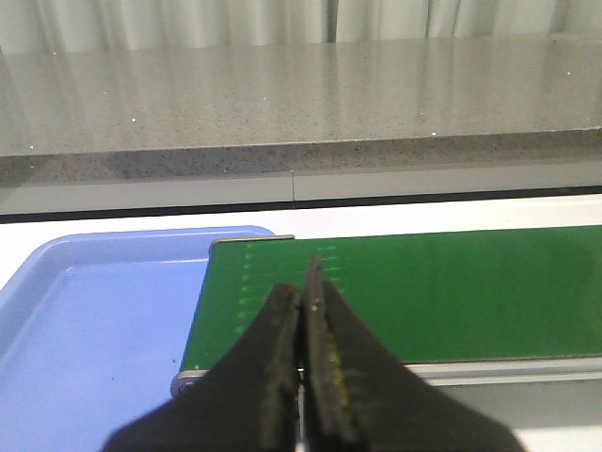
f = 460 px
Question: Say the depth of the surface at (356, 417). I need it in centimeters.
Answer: 6.1 centimeters

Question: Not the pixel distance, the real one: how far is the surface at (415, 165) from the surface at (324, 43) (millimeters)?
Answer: 596 millimeters

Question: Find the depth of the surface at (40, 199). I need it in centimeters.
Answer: 59.6 centimeters

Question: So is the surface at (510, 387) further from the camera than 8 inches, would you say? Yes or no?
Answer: Yes

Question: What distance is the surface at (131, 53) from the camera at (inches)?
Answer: 41.8 inches

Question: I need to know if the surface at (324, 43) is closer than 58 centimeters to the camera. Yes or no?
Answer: No

